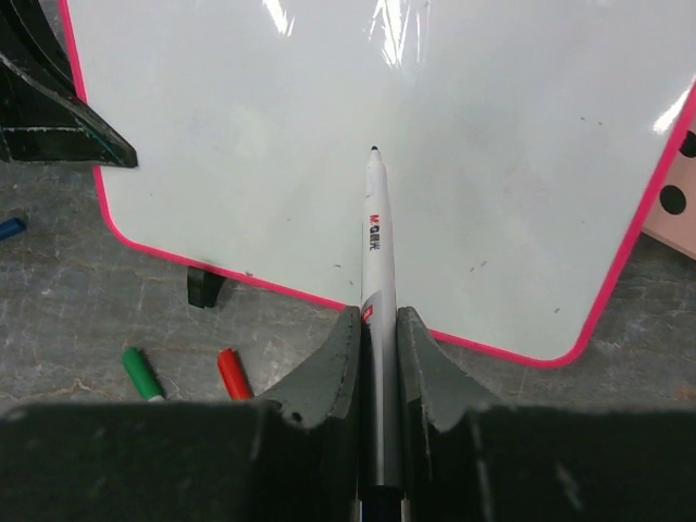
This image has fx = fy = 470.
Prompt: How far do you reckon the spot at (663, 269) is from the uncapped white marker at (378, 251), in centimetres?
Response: About 28 centimetres.

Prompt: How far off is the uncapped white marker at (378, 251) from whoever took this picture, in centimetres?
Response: About 14 centimetres.

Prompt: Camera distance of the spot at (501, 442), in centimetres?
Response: About 3 centimetres.

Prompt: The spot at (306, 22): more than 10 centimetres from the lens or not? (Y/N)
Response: Y.

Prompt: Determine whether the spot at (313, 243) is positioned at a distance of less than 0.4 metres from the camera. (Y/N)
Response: Y.

